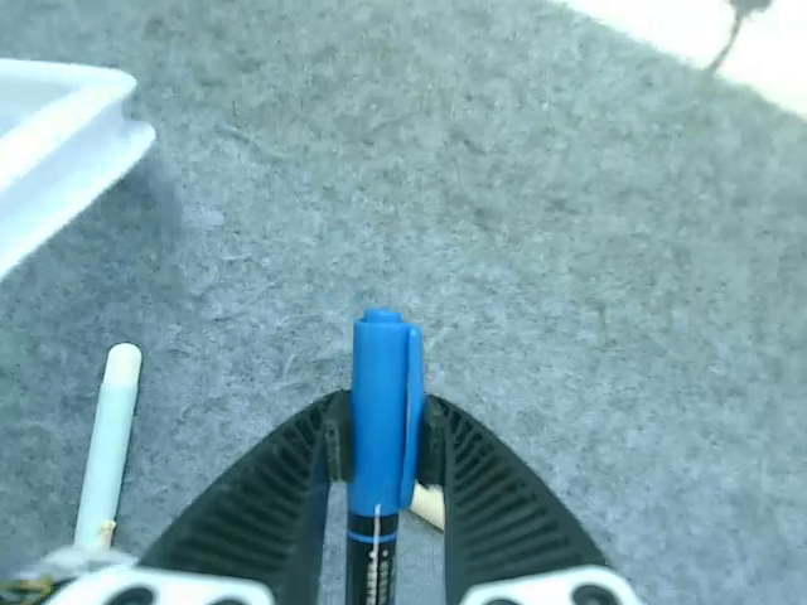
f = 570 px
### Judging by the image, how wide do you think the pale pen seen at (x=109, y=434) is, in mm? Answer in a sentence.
From the image, the width of the pale pen seen at (x=109, y=434) is estimated at 14 mm.

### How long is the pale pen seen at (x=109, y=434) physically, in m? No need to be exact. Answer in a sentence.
The actual length of the pale pen seen at (x=109, y=434) is close to 0.08 m.

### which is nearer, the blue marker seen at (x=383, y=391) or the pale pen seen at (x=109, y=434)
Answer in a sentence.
From the camera's viewpoint, the closer of the blue marker seen at (x=383, y=391) and the pale pen seen at (x=109, y=434) is the blue marker.

